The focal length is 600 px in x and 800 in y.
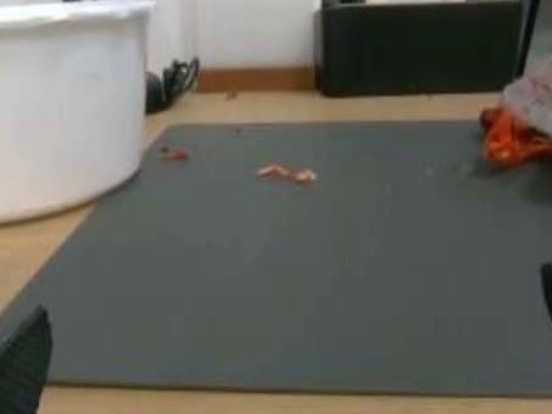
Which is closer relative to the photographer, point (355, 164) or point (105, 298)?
point (105, 298)

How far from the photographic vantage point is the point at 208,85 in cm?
77.5

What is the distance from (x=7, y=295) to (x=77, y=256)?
4.0 centimetres

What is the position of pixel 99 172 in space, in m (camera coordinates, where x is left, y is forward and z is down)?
(0.114, 0.379, -0.016)

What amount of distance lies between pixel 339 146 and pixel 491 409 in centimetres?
32.7

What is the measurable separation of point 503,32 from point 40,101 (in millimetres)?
542

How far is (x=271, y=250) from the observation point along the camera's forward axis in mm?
311

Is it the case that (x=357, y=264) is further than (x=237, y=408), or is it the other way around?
(x=357, y=264)

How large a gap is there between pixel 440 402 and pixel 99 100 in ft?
0.817

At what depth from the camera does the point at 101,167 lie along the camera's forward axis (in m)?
0.380

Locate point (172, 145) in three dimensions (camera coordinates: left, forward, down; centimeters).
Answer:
(9.2, 52.6, -4.0)

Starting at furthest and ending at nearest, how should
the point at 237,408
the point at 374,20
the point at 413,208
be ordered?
the point at 374,20 > the point at 413,208 > the point at 237,408

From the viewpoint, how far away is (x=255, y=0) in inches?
29.81

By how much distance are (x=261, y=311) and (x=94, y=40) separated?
16.8 centimetres

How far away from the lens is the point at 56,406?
0.634 ft

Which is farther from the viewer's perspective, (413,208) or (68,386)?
(413,208)

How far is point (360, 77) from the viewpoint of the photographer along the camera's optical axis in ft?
2.286

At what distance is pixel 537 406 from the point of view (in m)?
0.193

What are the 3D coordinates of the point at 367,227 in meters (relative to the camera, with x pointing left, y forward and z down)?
(-0.051, 0.338, 0.009)

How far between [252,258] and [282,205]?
0.078m

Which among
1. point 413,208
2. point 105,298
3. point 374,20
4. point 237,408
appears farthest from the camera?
point 374,20

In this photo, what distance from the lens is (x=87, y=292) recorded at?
270 mm

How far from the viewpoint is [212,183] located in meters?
0.423
